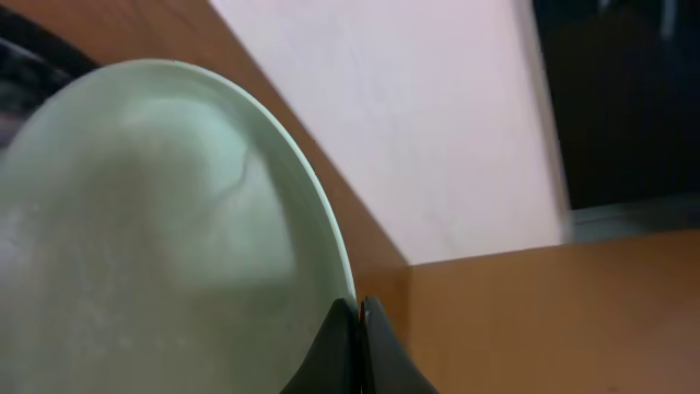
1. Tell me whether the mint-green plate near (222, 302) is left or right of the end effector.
Left
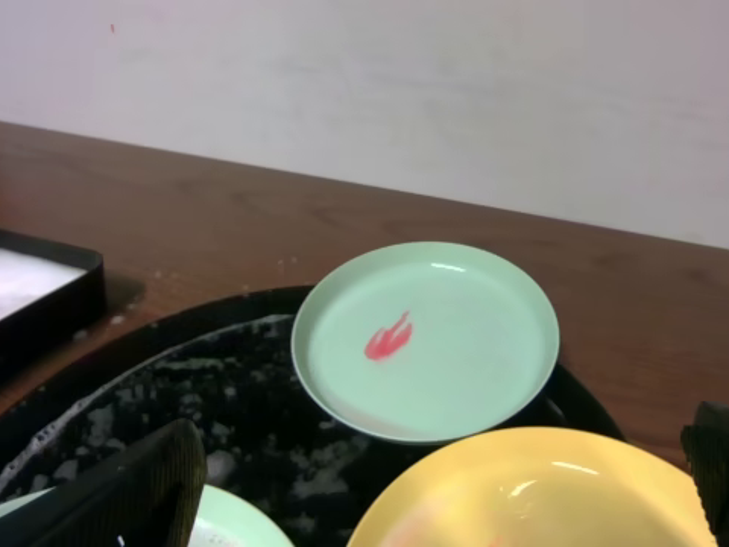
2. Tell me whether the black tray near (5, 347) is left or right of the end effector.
Left
